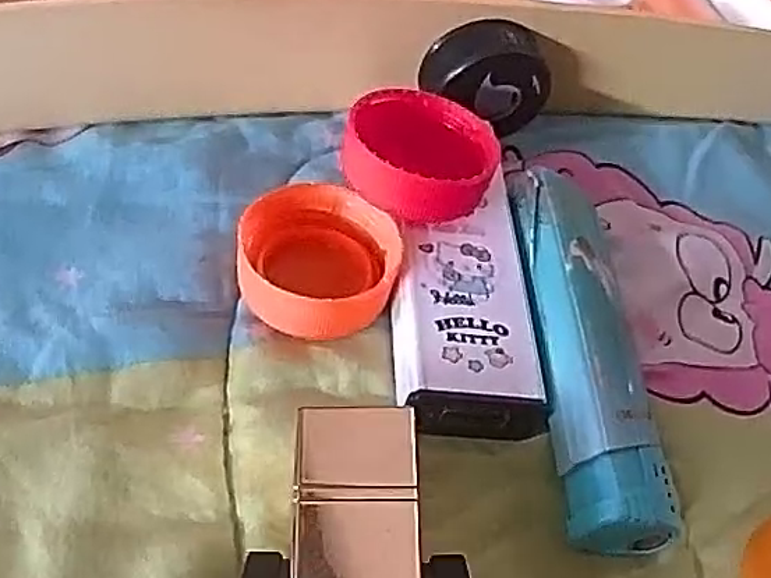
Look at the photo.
Operator: In top-left-origin pixel coordinates, is the y of the red cap at (420, 153) minus the y of the orange lid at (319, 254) negative or positive?
A: positive
B: negative
Robot: B
Operator: If this photo were turned upside down, which would then appear lower in it: the orange lid or the red cap at (420, 153)?
A: the red cap
B: the orange lid
Robot: A
